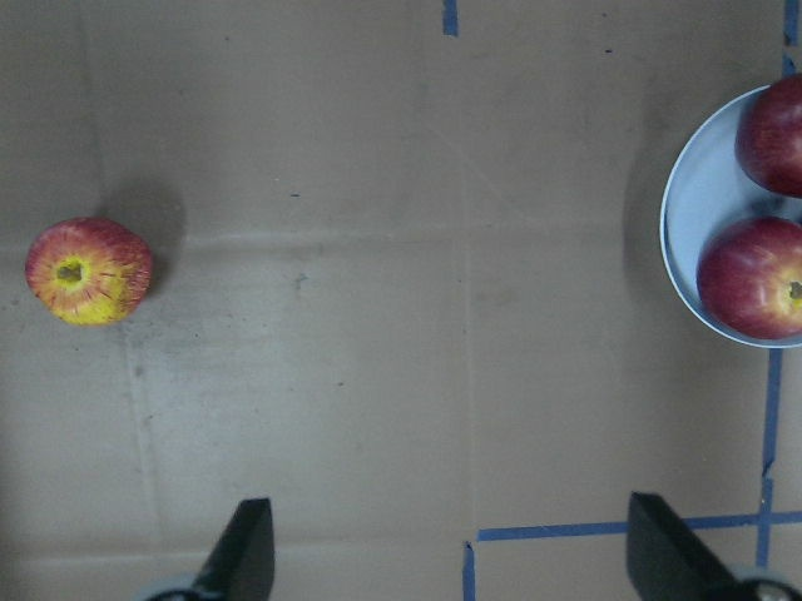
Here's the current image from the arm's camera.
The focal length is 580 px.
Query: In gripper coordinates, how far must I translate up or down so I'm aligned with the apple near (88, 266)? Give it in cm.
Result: It's 5.9 centimeters up.
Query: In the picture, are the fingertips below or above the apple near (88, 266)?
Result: In the picture, the fingertips are below the apple near (88, 266).
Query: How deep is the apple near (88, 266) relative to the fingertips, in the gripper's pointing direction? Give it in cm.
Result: Close to 20.5 centimeters.
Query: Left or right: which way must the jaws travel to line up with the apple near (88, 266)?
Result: I'd say left.
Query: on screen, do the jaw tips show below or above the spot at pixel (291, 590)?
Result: In the photo, the jaw tips are above the spot at pixel (291, 590).
